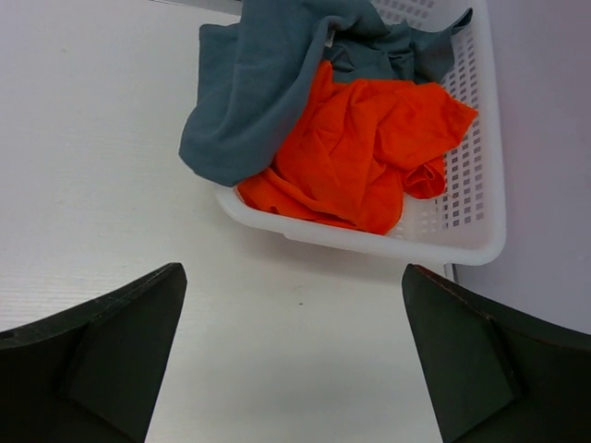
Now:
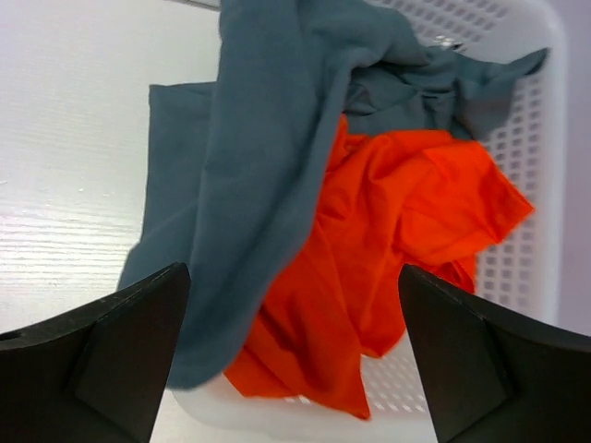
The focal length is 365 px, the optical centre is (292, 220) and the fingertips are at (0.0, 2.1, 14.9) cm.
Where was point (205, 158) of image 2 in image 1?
[236, 57]
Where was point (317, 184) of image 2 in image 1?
[308, 80]
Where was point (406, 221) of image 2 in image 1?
[385, 138]
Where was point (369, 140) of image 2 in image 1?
[351, 83]
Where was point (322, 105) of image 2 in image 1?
[310, 42]
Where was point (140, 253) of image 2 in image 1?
[197, 111]
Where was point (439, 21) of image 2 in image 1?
[393, 5]
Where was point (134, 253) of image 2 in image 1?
[193, 113]
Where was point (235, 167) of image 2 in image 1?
[255, 60]
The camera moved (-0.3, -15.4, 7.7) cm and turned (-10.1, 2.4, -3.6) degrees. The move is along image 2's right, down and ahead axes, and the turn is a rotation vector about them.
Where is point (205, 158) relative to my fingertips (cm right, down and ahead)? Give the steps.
Same point in image 1: (236, 57)
Lens distortion: small
With the camera's turn undone = (236, 57) rotated by (10.1, -2.4, 3.6) degrees = (227, -34)
Disparity in y = -34 - 158 = -192 px
Pixels from centre = -34 - 220 = -254 px
Depth = (focal length × move down - pixels from centre × move ahead) / disparity = (365 × (-15.4) - (-254) × 7.7) / (-192) = (-5621 - (-1955.8)) / (-192) = -3665.2 / (-192) = 19.1 cm
Right of the camera = (x - centre x) × depth / focal length = (205 - 292) × 19.1 / 365 = -4.6 cm
Down from the camera = (y - centre y) × depth / focal length = (158 - 220) × 19.1 / 365 = -3.2 cm
Offset = (right, down, depth) - fingertips = (-4.6, -3.2, 19.1) - (0.0, 2.1, 14.9) = (-4.6, -5.3, 4.2) cm
Between the fingers? no
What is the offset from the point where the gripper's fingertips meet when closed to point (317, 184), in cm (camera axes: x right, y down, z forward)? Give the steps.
Same point in image 1: (308, 80)
Lens distortion: small
With the camera's turn undone = (308, 80) rotated by (10.1, -2.4, 3.6) degrees = (305, 1)
Disparity in y = 1 - 184 = -183 px
Pixels from centre = 1 - 220 = -219 px
Depth = (focal length × move down - pixels from centre × move ahead) / disparity = (365 × (-15.4) - (-219) × 7.7) / (-183) = (-5621 - (-1686.3)) / (-183) = -3934.7 / (-183) = 21.5 cm
Right of the camera = (x - centre x) × depth / focal length = (317 - 292) × 21.5 / 365 = 1.5 cm
Down from the camera = (y - centre y) × depth / focal length = (184 - 220) × 21.5 / 365 = -2.1 cm
Offset = (right, down, depth) - fingertips = (1.5, -2.1, 21.5) - (0.0, 2.1, 14.9) = (1.5, -4.2, 6.6) cm
Between the fingers? no
